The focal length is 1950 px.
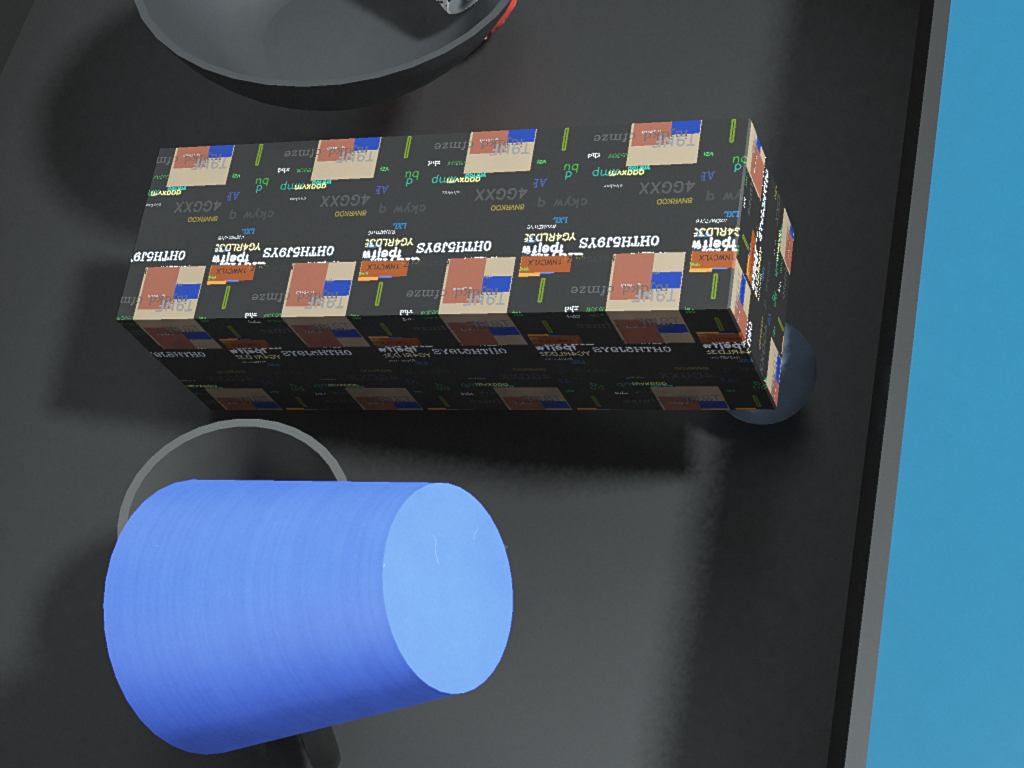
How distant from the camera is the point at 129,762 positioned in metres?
0.670

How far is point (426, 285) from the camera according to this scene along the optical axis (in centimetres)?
64.9

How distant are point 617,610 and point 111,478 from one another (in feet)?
0.650

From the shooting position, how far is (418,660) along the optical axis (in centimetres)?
50.6

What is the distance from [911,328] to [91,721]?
12.27 inches

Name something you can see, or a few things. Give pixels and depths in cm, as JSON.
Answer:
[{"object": "box", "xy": [469, 271], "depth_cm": 64.6}]

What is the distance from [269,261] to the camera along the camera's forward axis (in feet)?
2.214

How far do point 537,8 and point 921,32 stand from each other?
0.174 metres

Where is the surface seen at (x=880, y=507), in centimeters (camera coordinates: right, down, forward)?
(11.0, 3.7, 57.9)

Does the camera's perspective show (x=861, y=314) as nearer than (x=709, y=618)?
No

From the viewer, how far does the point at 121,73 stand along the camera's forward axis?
2.777 ft

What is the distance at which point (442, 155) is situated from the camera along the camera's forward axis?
67.1 cm

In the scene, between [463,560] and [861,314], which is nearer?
[463,560]

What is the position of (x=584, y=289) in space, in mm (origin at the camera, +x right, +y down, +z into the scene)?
(23, -31, 629)

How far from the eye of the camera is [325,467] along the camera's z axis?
25.19 inches

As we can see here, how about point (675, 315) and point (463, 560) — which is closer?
point (463, 560)

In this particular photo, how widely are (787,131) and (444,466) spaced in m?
0.212

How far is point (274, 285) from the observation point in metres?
0.670
